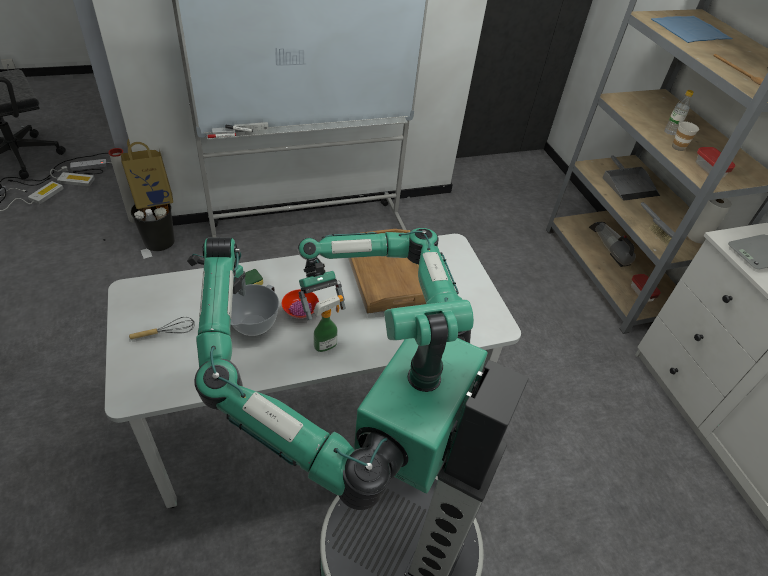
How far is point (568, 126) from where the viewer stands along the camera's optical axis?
4125 millimetres

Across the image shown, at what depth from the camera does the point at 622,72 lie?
11.563 ft

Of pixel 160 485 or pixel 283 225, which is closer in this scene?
pixel 160 485

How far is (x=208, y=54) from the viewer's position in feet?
8.509

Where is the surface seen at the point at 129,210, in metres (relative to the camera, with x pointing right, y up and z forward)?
(-1.503, 0.458, 3.411)

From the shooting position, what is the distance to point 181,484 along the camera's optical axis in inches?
93.76

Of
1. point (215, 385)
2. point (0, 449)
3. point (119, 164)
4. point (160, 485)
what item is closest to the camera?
point (215, 385)

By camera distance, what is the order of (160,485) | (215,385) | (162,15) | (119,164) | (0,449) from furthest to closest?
(119,164) → (162,15) → (0,449) → (160,485) → (215,385)

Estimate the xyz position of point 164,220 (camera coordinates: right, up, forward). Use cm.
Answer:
(-121.2, 37.3, 319.1)

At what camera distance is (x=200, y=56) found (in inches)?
101.95

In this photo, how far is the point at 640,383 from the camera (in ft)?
9.664

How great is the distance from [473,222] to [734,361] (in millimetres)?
1751

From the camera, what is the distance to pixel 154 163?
306.3 centimetres

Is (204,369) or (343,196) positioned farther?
(343,196)

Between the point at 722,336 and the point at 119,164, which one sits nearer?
the point at 722,336

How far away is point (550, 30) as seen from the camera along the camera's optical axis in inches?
147.27

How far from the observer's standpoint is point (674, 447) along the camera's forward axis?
8.856 feet

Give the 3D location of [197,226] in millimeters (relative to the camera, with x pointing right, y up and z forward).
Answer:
(-1130, 373, 3501)

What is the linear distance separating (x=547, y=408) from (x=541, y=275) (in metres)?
0.943

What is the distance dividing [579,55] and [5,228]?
375.6 cm

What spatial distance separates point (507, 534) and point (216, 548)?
1153mm

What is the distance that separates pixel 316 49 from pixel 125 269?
1587 millimetres

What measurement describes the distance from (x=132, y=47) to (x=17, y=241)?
1370mm
